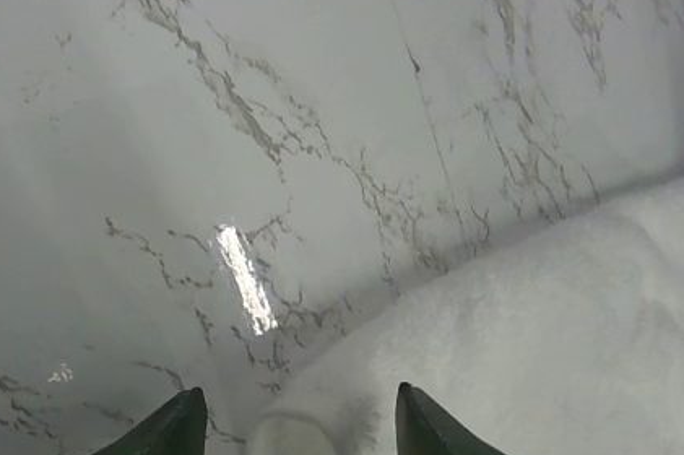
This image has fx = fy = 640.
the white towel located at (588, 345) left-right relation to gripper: Right
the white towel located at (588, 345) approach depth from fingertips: 79 mm
